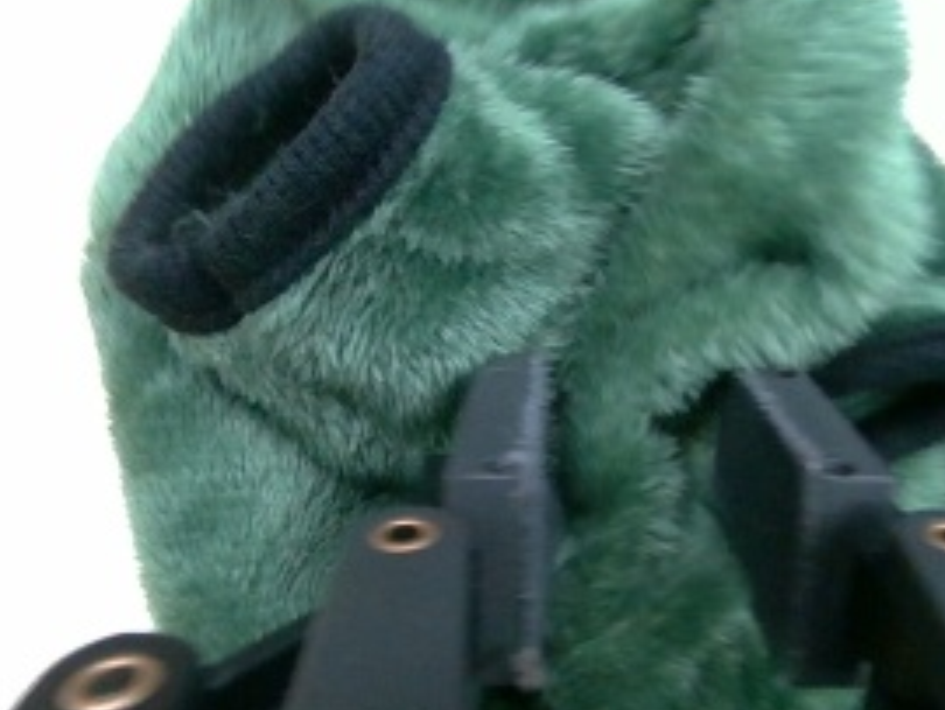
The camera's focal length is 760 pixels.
I'd like the real length of the dark ribbed cuff at (274, 124), please.
Options: 3.4 in | 1.8 in | 6.5 in
1.8 in

How far is the green furry cloth at (596, 166) from me, looking through this camera?
Options: 9.6 in | 3.8 in | 6.1 in
3.8 in

depth of the dark ribbed cuff at (274, 124)
Options: 7.2 in | 1.0 in | 3.7 in | 1.9 in
3.7 in

